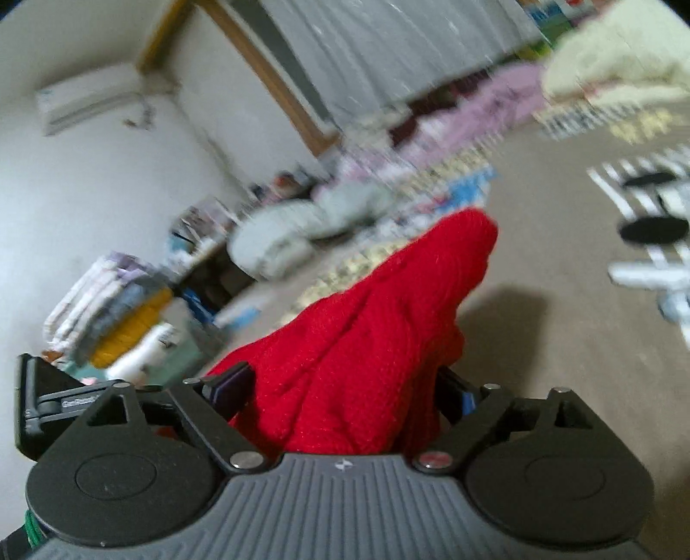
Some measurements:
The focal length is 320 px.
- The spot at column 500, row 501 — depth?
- 4.1 centimetres
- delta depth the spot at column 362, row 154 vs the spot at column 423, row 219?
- 74.9 centimetres
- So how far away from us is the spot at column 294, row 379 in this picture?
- 10.6 centimetres
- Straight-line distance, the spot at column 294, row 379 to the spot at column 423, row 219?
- 46.9 centimetres
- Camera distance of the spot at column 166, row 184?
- 184.4 centimetres
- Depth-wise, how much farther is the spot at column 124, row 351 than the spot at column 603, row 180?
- 22.4 centimetres
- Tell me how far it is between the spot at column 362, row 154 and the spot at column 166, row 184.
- 139.4 centimetres
